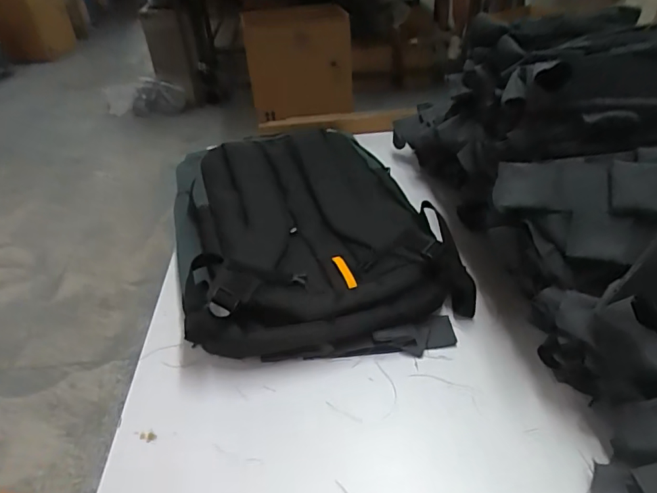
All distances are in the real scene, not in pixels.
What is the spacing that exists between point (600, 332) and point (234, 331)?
1.220ft

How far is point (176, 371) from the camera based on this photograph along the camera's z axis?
1.941ft

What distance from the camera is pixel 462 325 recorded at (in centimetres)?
60.9

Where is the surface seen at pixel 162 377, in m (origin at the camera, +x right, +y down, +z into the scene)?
(-0.202, 0.160, 0.585)

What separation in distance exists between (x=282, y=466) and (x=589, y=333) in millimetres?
321

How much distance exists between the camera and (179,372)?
0.59 meters

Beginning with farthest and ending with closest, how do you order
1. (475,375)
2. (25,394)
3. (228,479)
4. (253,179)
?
(25,394) > (253,179) > (475,375) > (228,479)

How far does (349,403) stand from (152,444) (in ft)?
0.71

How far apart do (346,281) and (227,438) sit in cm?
22.8

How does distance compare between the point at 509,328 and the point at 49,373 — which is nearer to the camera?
the point at 509,328

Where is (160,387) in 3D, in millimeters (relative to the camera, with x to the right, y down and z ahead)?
(-201, 168, 572)

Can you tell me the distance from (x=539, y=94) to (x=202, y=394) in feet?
1.58

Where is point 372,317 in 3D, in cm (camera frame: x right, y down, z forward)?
(5.3, 8.6, 57.8)

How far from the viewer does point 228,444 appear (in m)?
0.50

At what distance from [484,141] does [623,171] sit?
16.0 cm

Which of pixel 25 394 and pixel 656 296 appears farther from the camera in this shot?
pixel 25 394

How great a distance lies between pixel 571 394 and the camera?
20.60 inches

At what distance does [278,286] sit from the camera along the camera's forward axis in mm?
585

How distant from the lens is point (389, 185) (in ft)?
2.65

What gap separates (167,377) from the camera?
0.58 metres

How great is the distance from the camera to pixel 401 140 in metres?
0.95

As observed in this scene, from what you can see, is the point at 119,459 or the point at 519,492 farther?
the point at 119,459

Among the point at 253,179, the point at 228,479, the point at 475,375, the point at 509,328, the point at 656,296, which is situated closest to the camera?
the point at 656,296
